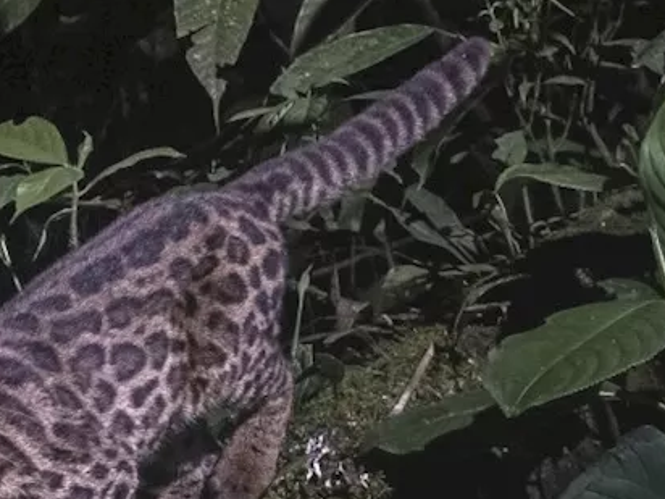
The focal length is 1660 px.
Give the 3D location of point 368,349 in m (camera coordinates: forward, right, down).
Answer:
(3.73, 0.08, 0.22)

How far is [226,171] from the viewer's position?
161 inches

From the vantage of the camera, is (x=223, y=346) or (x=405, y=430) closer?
(x=405, y=430)

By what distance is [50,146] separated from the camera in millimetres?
3469

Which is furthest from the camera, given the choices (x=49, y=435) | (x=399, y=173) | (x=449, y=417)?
(x=399, y=173)

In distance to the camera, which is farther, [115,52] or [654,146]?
[115,52]

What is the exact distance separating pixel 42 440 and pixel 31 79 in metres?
1.16

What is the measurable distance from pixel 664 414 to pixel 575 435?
17cm

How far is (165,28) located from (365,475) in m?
1.37

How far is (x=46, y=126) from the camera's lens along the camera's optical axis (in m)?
3.47

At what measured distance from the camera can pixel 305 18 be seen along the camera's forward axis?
3.66 metres

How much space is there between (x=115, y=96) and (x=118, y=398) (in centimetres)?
94

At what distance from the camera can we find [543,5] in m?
3.92

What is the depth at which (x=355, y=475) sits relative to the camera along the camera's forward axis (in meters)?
3.28

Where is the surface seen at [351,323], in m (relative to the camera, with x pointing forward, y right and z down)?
(3.82, 0.04, 0.17)

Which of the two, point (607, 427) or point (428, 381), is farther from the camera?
point (428, 381)

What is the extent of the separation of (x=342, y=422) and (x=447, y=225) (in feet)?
1.87

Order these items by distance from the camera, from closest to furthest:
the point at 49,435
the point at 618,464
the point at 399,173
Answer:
the point at 618,464, the point at 49,435, the point at 399,173

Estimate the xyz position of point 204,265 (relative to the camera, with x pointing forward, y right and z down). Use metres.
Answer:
(3.68, -0.28, 0.04)

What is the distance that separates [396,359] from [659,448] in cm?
150

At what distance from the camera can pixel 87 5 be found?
4110 mm

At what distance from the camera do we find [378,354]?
12.0 ft

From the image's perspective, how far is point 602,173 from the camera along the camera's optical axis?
12.0ft
